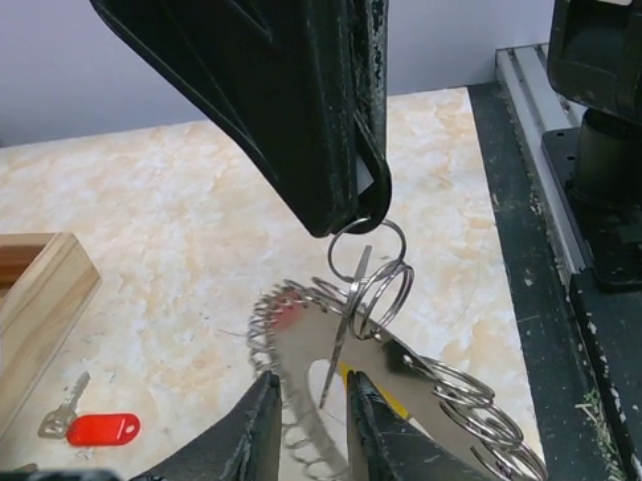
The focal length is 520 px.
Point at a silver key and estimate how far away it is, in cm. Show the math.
Position in the image: (56, 423)
Edge pixels: (47, 438), (88, 372)
Size in pixels = sqrt((88 - 47)^2 + (438 - 372)^2) = 78 px
True size ≈ 5.2 cm
Distance from the camera = focal length * true size / size in pixels = 520 * 5.2 / 78 = 34.7 cm
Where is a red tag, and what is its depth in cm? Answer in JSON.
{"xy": [111, 429], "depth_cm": 32.5}
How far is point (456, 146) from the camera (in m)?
0.49
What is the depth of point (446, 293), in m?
0.36
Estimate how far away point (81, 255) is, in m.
0.41
